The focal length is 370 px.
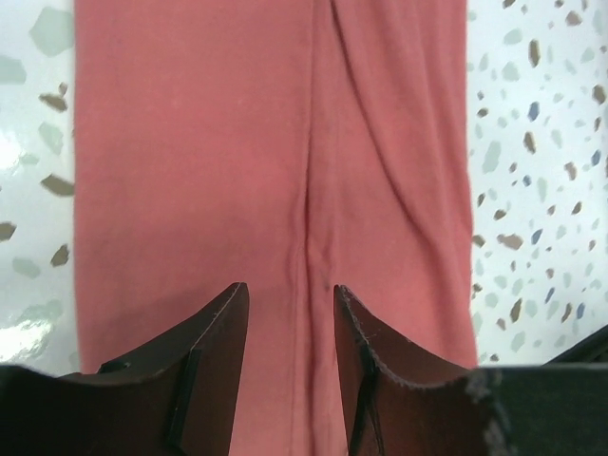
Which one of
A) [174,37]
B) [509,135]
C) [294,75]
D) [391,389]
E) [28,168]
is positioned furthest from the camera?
[509,135]

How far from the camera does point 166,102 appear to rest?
180 mm

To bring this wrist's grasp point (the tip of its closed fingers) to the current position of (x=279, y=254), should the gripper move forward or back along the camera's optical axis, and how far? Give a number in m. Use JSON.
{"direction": "forward", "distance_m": 0.062}

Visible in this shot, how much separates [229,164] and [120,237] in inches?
2.54

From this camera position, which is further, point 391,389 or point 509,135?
point 509,135

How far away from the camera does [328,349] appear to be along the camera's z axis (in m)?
0.229

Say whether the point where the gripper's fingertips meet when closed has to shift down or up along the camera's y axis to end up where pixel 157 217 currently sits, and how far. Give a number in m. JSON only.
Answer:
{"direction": "up", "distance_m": 0.031}

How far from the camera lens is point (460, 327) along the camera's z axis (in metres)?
0.273

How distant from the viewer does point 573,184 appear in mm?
330

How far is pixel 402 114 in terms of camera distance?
24.0 cm

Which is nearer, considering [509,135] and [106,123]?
[106,123]

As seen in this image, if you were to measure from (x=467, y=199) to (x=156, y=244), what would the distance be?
210mm

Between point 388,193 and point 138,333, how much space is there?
165 millimetres

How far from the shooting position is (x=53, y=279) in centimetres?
16.5

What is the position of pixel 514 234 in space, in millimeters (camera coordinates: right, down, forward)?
(166, 2, 300)

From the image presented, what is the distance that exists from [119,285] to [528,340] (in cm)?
32.3

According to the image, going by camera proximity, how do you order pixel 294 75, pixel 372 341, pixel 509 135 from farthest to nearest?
pixel 509 135
pixel 294 75
pixel 372 341

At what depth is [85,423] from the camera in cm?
4.4

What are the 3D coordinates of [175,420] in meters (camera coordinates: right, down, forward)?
(-0.024, 0.033, 0.064)

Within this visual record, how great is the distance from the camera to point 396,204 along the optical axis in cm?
24.3

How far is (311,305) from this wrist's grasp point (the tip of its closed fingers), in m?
0.077

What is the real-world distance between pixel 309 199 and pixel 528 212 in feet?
0.666

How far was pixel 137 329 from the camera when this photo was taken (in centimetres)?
18.1

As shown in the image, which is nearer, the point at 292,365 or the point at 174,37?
the point at 174,37

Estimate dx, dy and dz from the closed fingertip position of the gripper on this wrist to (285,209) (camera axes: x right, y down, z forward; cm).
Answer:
(-0.6, -3.7, 6.2)

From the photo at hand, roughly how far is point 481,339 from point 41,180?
1.001ft

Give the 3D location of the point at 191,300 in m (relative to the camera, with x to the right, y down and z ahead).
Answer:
(-0.061, 0.036, 0.191)
